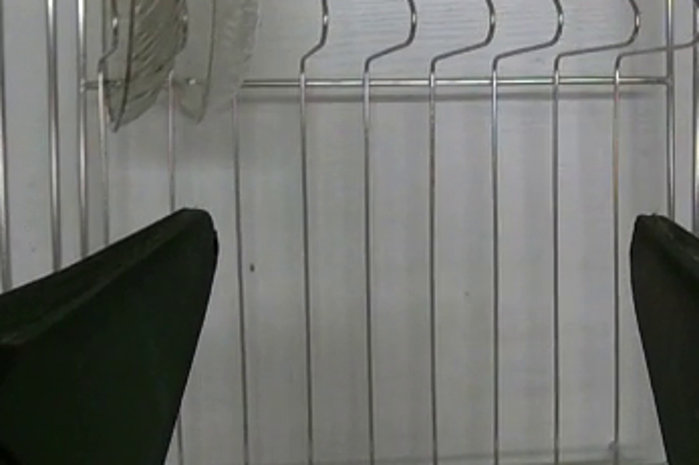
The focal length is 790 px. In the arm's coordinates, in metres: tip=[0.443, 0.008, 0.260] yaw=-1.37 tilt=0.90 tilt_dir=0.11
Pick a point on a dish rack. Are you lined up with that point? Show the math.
Dish rack: at (504, 55)
Spot straight below the gripper: (378, 182)
Offset right in the image ≈ 0.063 m
Offset up in the image ≈ 0.064 m
Image right, in the arm's axes = (cos(yaw), sin(yaw)) = (cos(-1.37), sin(-1.37)) = (0.199, -0.980)
Image up, in the arm's axes = (-sin(yaw), cos(yaw)) = (0.980, 0.199)
Move = offset right * image right + offset up * image up = 0.063 * (0.199, -0.980) + 0.064 * (0.980, 0.199) = (0.075, -0.049) m
New position = tip + move = (0.443, 0.008) + (0.075, -0.049) = (0.518, -0.041) m
Distance to move = sqrt(0.075^2 + (-0.049)^2) = 0.090 m
Lined up (within 0.02 m)? 0.090 >= 0.02, so no
